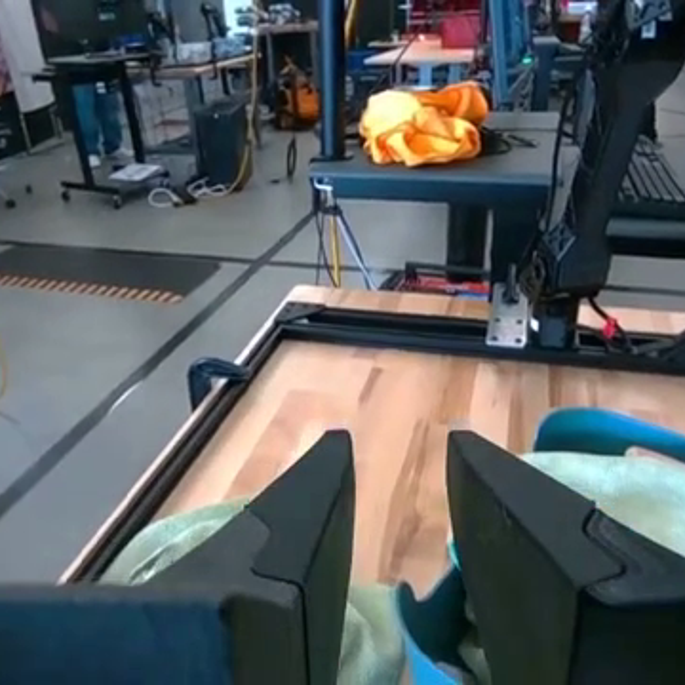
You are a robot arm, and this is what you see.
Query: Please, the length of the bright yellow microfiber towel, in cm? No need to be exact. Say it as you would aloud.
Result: Twenty-four centimetres.
